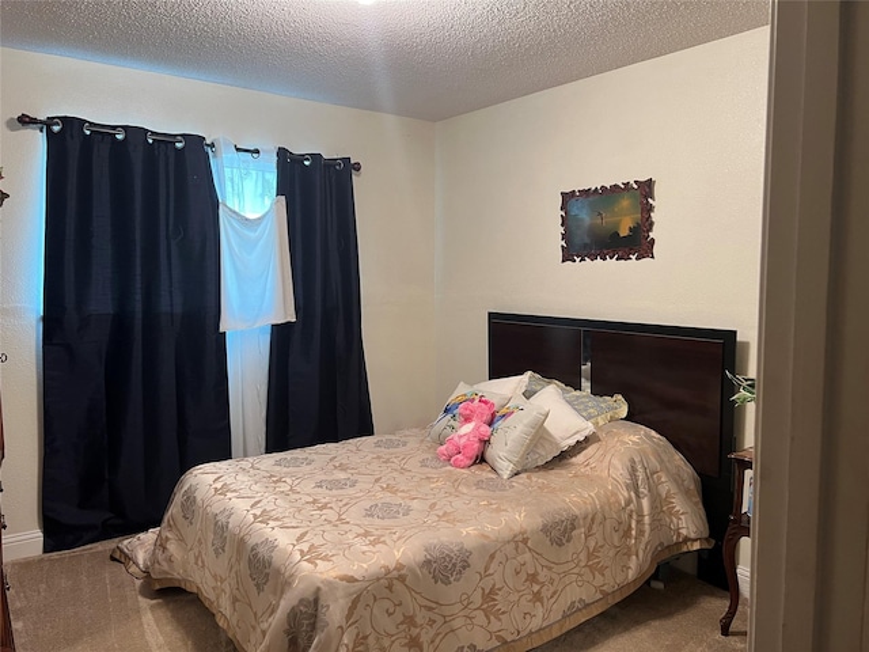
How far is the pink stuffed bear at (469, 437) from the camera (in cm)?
295.1
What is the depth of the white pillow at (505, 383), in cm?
343.9
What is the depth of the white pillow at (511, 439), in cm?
277.9
